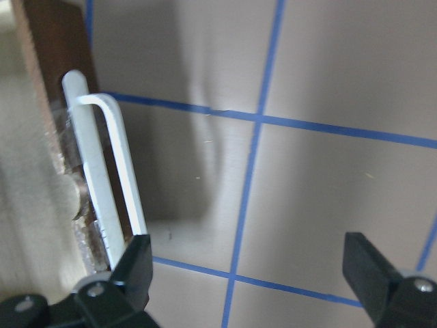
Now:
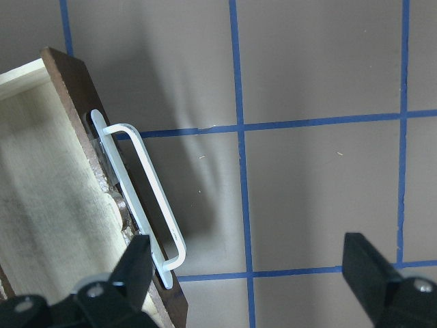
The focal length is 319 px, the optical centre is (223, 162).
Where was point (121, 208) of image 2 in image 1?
[78, 194]
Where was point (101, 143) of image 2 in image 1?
[70, 114]
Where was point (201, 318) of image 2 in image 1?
[174, 303]
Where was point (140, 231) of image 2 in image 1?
[98, 222]
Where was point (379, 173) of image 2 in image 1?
[411, 211]
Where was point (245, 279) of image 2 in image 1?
[226, 279]
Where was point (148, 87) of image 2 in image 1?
[163, 47]
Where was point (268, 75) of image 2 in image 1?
[307, 63]
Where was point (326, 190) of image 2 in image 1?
[341, 213]
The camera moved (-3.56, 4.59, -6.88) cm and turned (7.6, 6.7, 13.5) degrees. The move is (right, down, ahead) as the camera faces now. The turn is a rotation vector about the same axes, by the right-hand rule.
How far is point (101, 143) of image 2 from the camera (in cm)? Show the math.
Same point in image 1: (70, 114)
Lens distortion: small
With the camera's turn undone = (70, 114) rotated by (-7.6, -6.7, -13.5) degrees = (20, 198)
Shift in x = 20 - 101 = -81 px
Pixels from centre = 20 - 223 = -203 px
Depth = (focal length × move right - pixels from centre × move ahead) / shift = (319 × (-3.56) - (-203) × (-6.88)) / (-81) = (-1135.64 - 1396.64) / (-81) = -2532.28 / (-81) = 31.3 cm
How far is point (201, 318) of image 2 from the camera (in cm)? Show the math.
Same point in image 1: (174, 303)
Lens distortion: small
With the camera's turn undone = (174, 303) rotated by (-7.6, -6.7, -13.5) degrees = (173, 373)
Shift in y = 373 - 318 = 55 px
Pixels from centre = 373 - 162 = 211 px
Depth = (focal length × move down - pixels from centre × move ahead) / shift = (319 × 4.59 - 211 × (-6.88)) / 55 = (1464.21 - (-1451.68)) / 55 = 2915.89 / 55 = 53.0 cm
